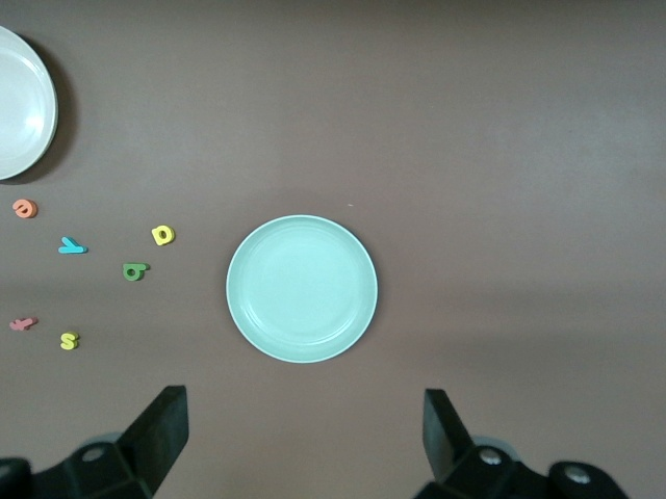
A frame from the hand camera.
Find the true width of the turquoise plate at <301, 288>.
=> 7.8in.
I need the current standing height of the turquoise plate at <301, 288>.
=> 0.8in.
